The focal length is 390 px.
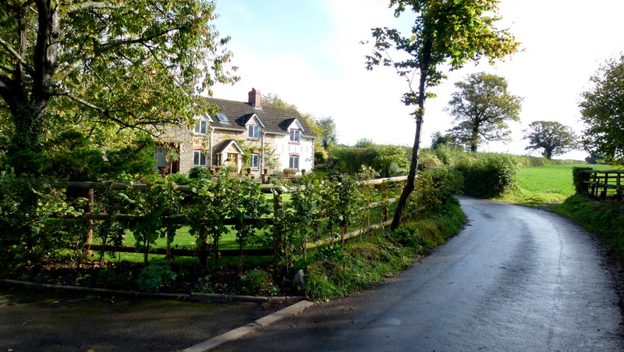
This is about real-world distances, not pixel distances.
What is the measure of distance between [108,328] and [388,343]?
313 centimetres

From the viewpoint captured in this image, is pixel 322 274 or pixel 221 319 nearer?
pixel 221 319

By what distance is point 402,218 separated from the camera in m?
11.2

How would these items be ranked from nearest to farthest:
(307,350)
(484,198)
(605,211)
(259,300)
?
(307,350)
(259,300)
(605,211)
(484,198)

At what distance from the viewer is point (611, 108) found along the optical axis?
1488 cm

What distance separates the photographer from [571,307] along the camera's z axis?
5500 mm

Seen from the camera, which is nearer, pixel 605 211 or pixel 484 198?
pixel 605 211

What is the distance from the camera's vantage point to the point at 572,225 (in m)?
13.8

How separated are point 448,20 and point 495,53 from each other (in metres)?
1.62

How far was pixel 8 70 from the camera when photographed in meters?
9.88

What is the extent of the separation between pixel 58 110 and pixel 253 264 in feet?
37.3

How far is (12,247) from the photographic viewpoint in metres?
6.06

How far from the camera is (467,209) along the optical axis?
18266mm

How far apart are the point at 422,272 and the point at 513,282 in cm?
151

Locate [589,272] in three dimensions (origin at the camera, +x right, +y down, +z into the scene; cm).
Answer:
(525, 182, 747)

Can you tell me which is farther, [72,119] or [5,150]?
[72,119]

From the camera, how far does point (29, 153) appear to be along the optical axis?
8109 mm

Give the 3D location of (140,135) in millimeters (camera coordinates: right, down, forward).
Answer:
(-5529, -1310, 12750)

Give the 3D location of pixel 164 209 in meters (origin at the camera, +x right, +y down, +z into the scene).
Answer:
(-2.10, 0.48, 5.60)

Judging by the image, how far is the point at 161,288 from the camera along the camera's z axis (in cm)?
560

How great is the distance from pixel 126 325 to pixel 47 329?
0.81 metres

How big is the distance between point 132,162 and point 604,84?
17328mm

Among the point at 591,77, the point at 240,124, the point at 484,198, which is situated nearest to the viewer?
the point at 591,77
